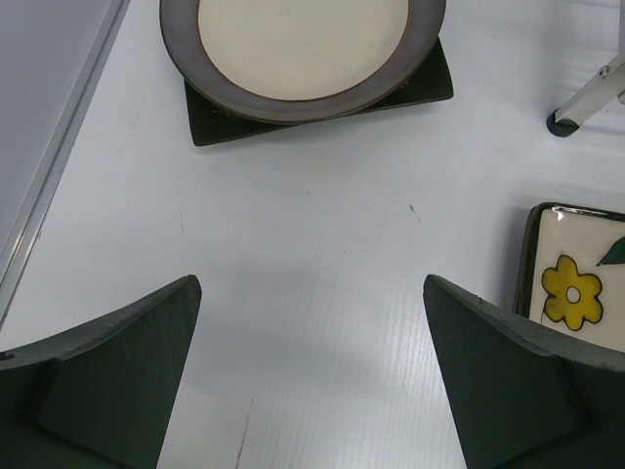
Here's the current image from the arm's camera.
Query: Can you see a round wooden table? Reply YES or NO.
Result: NO
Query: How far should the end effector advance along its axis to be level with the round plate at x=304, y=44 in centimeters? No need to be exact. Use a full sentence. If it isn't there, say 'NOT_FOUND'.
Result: The remaining forward travel before the fingers are even with the round plate at x=304, y=44 is 23 centimeters.
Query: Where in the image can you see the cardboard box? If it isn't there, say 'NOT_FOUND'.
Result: NOT_FOUND
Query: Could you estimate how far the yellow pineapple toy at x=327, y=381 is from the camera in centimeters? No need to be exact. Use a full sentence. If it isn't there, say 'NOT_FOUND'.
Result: NOT_FOUND
